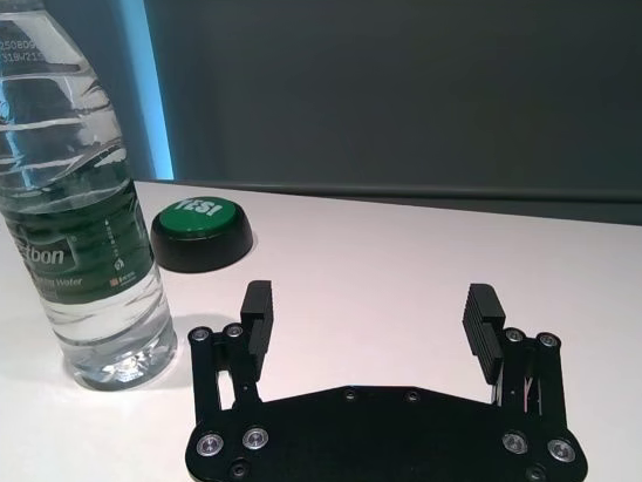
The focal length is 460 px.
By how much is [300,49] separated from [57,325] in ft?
2.04

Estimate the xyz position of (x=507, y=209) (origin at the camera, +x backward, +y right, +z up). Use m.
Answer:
(-0.824, 0.340, 0.057)

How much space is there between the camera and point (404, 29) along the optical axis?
697mm

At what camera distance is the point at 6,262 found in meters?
0.41

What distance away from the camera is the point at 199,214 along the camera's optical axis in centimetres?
38.8

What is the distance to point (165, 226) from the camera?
379 millimetres

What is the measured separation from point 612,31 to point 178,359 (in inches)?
29.13

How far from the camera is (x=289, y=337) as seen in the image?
1.041ft

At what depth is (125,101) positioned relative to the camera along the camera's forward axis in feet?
3.00

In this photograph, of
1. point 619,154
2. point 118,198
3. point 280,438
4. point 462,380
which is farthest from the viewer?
point 619,154

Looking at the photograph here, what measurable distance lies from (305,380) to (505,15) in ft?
2.07

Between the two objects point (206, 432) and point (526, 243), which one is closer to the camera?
point (206, 432)

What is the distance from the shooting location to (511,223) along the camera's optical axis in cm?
44.4

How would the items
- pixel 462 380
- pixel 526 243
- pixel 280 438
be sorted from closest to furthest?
pixel 280 438
pixel 462 380
pixel 526 243

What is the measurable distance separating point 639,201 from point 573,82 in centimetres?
25.0

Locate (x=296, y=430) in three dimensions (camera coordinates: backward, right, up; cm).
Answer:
(-10.6, -0.5, -4.4)

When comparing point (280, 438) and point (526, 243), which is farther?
point (526, 243)

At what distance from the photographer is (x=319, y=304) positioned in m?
0.35

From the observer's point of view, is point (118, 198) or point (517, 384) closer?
point (517, 384)

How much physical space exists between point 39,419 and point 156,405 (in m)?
0.06

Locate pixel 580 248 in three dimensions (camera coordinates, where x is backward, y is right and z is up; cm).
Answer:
(-40.0, 23.1, -0.6)

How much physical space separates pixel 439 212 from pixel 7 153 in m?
0.37

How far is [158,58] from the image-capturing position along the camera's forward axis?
84.4 centimetres
